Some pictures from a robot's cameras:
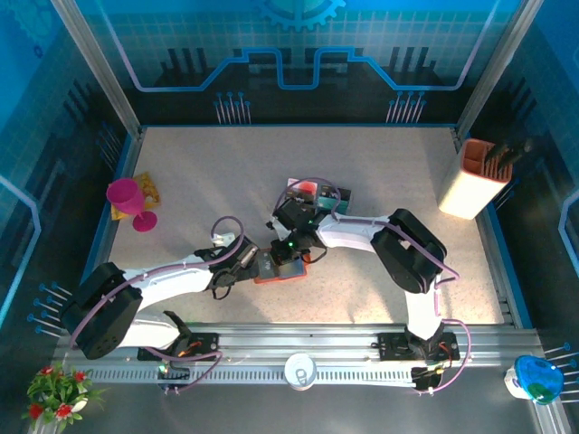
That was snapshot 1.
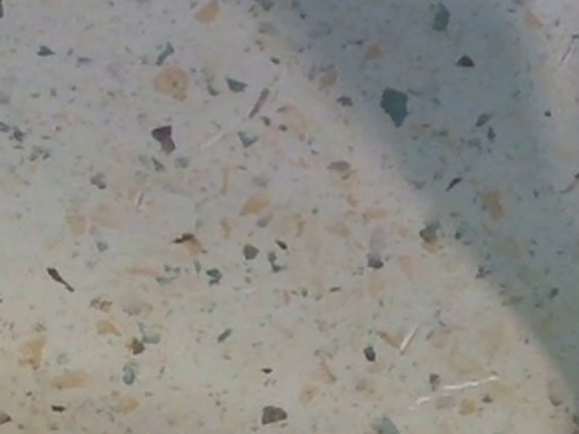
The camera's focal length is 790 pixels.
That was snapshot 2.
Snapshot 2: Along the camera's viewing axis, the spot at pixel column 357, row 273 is 9.6 cm out.
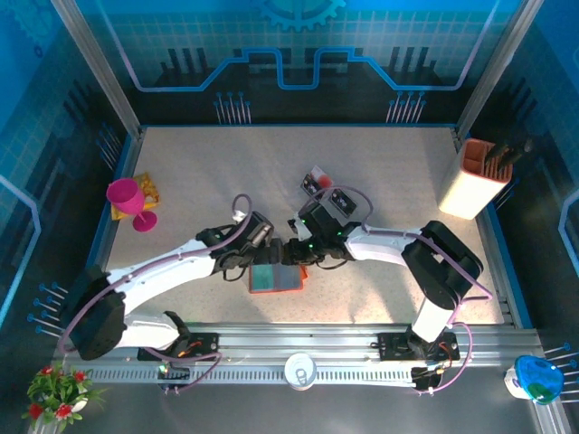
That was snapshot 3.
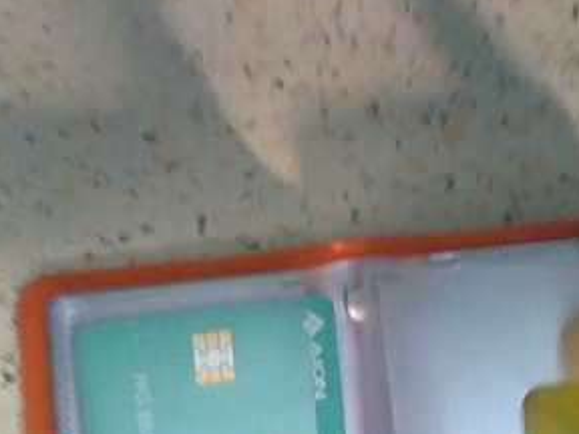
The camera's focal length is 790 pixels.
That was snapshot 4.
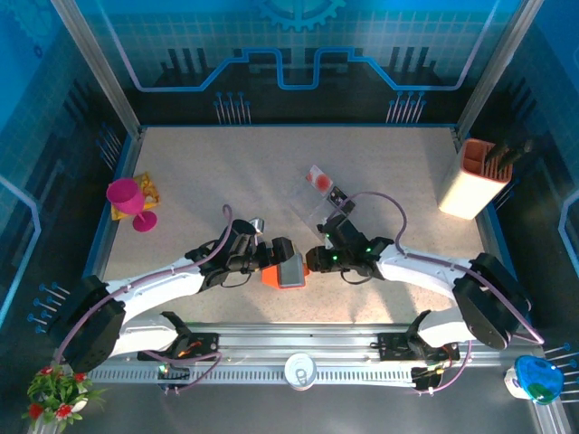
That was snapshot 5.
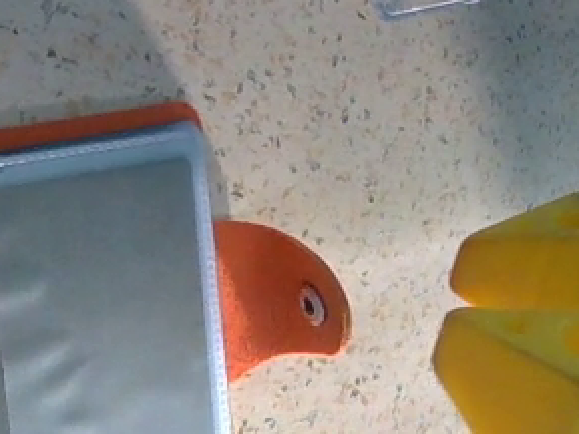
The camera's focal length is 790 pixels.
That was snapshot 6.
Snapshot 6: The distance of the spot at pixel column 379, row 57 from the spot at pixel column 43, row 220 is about 12.5 cm.
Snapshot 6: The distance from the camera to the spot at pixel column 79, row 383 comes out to 15.7 cm.
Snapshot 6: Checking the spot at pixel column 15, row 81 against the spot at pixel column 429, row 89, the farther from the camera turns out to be the spot at pixel column 429, row 89.
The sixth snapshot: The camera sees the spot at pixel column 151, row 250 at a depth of 16.7 cm.
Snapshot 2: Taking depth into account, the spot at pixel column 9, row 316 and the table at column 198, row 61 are 3.8 cm apart.
